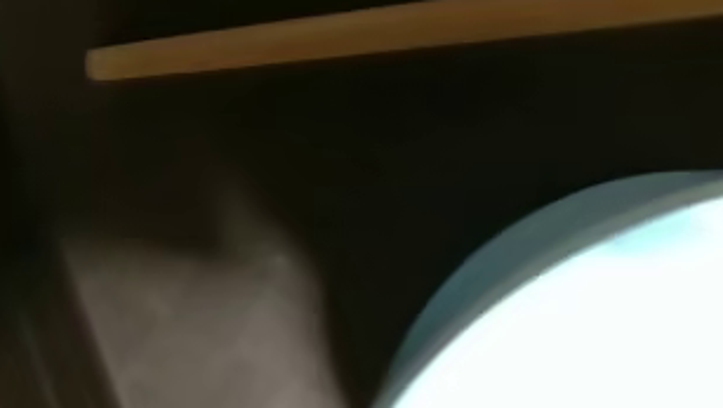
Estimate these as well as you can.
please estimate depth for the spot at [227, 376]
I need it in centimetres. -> 13
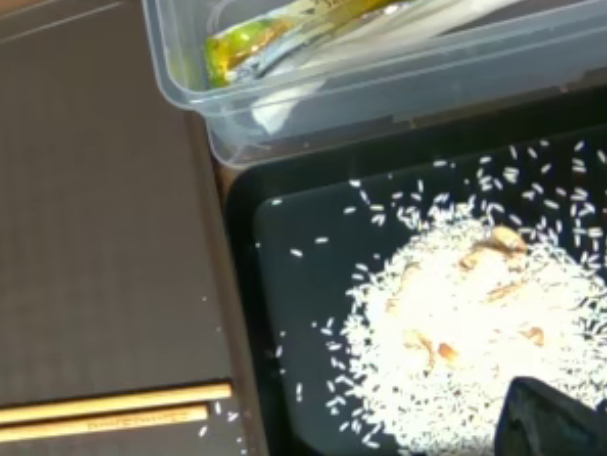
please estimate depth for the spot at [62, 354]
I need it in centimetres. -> 40
